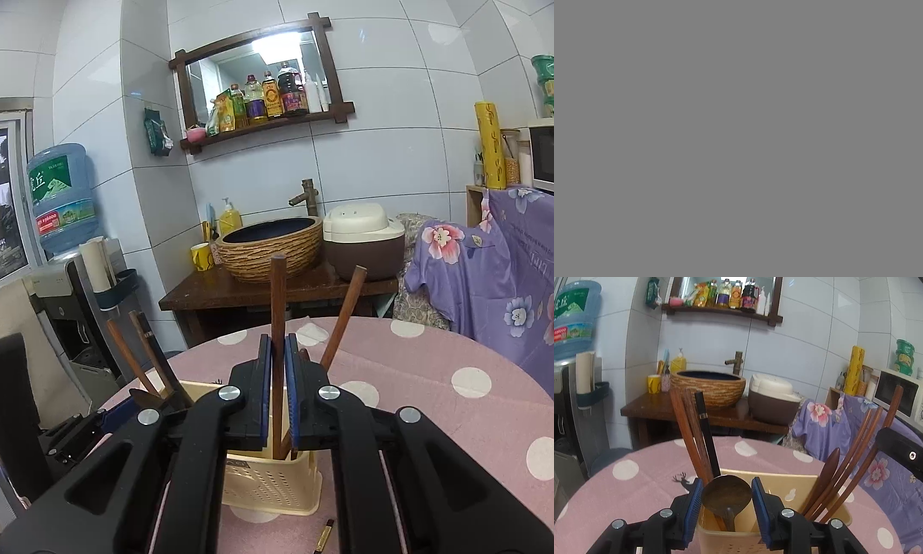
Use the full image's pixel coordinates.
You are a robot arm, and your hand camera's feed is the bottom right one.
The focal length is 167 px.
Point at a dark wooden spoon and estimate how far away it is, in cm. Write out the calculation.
Position in the image: (726, 495)
Edge pixels: (704, 487), (743, 510)
Size in pixels = sqrt((743 - 704)^2 + (510 - 487)^2) = 45 px
Real size: about 3.3 cm
Distance from the camera = focal length * real size / size in pixels = 167 * 3.3 / 45 = 12.2 cm
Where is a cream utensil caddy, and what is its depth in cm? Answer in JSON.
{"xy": [741, 553], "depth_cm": 12.1}
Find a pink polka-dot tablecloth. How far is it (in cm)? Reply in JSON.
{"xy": [640, 488], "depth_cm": 30.1}
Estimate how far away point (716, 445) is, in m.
0.492
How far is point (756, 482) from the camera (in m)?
0.111
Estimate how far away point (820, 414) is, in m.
0.691
